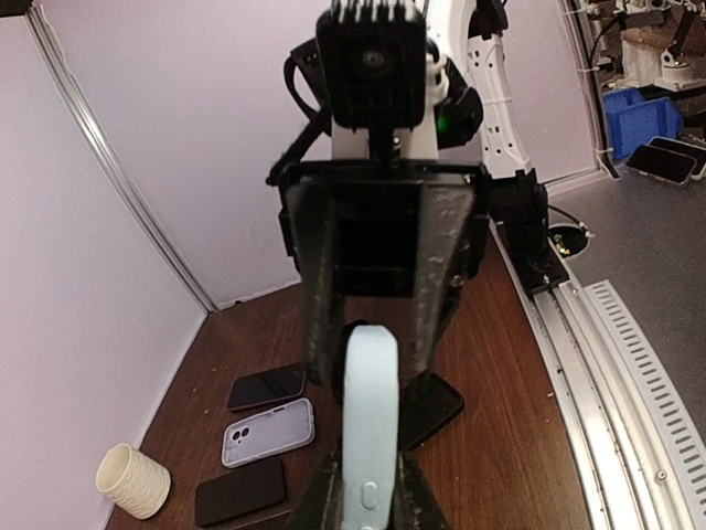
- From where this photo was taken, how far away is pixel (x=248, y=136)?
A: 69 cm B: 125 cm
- A
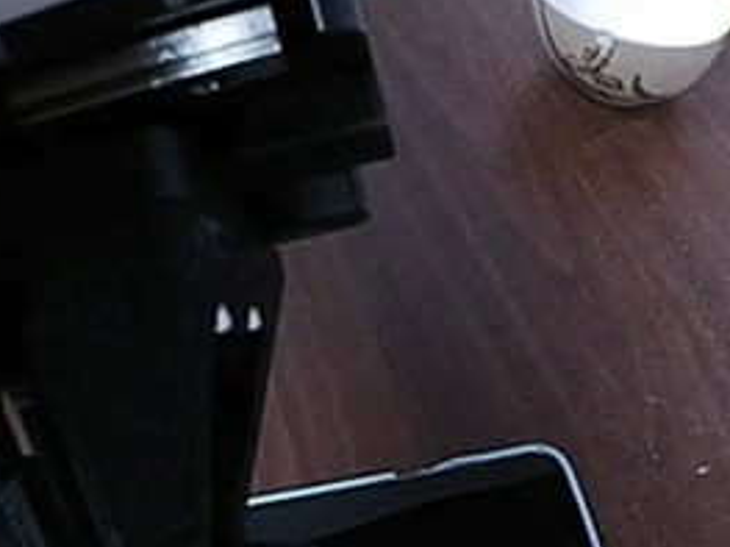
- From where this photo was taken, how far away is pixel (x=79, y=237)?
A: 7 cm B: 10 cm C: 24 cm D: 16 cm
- B
